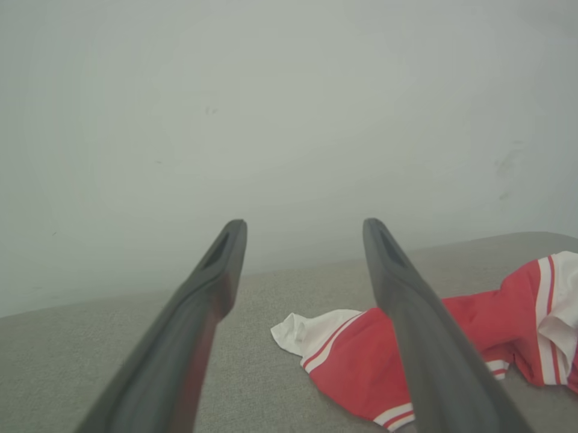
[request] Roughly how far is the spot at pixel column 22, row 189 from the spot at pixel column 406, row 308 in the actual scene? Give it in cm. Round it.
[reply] That's roughly 69 centimetres.
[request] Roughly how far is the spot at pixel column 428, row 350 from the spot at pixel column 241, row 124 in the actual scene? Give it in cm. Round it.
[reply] That's roughly 56 centimetres.
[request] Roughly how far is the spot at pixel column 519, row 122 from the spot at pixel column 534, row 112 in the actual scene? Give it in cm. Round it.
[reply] That's roughly 5 centimetres.
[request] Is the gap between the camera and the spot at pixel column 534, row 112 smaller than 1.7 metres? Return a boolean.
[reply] true
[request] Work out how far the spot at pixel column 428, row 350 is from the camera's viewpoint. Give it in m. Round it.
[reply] It's 0.06 metres away.
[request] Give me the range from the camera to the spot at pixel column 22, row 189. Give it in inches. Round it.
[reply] Roughly 21 inches from the viewpoint.
